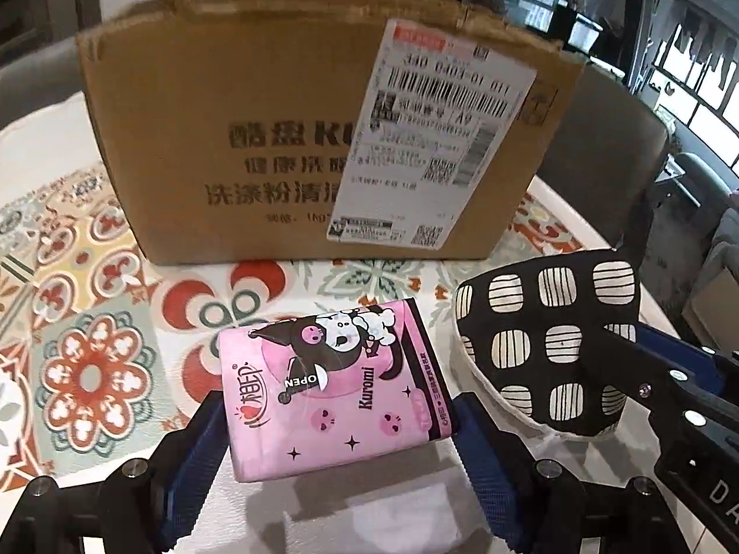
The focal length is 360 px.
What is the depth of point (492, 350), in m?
0.152
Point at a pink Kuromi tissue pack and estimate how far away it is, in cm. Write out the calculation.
Pixel: (328, 389)
Opposite edges: (225, 408), (441, 372)
Size in the image = √((441 − 225)² + (408 − 372)²) = 219 px
Real size ≈ 7.0 cm
Depth = focal length × real size / size in the image = 360 × 7.0 / 219 = 11.5 cm
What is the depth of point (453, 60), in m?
0.118
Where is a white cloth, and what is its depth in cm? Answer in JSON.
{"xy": [405, 527], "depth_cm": 13.8}
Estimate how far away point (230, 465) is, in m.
0.148
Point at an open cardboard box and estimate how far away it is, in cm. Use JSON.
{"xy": [322, 139], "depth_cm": 14.9}
